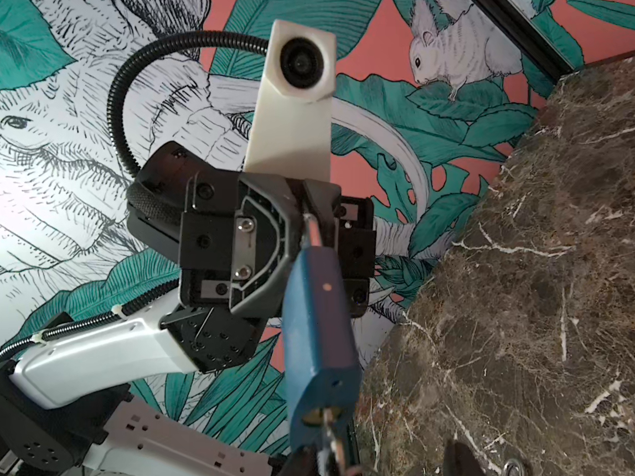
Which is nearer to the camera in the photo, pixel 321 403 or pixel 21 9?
pixel 321 403

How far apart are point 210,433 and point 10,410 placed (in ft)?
1.67

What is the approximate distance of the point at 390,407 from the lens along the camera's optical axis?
22.94 inches

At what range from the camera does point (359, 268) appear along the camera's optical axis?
21.1 cm

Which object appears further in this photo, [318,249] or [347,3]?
[347,3]

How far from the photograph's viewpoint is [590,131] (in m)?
0.48

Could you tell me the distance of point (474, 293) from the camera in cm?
53.4

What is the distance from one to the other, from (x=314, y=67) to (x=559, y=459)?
1.159 ft

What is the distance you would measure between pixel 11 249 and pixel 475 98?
86.9 cm

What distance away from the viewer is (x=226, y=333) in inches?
11.88

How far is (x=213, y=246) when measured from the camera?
20.0 centimetres

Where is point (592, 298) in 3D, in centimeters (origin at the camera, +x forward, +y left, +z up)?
(34.4, -28.5, -5.8)

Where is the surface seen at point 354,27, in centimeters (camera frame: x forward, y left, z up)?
(66.7, -7.0, 34.7)

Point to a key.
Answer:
(330, 434)

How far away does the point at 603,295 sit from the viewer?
1.087 feet

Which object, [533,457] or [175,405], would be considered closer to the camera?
[533,457]

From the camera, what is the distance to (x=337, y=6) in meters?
0.66

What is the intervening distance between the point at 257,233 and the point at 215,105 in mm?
563
